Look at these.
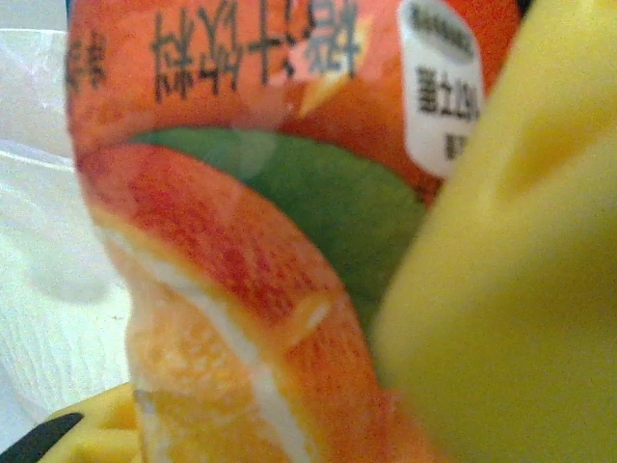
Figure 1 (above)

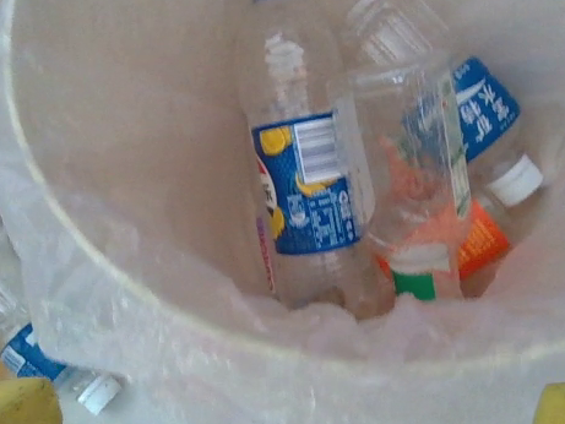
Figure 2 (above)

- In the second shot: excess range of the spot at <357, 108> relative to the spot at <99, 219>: 13.9 cm
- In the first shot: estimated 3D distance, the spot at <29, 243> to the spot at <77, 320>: 6.3 cm
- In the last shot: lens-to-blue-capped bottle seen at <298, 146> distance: 26.8 cm
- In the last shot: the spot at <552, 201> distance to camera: 27.3 cm
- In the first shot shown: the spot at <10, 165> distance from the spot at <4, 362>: 21.2 cm
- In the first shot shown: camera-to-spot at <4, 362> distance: 29.2 cm
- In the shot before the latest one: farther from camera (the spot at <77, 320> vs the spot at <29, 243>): The spot at <77, 320>
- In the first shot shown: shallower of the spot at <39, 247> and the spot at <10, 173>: The spot at <10, 173>
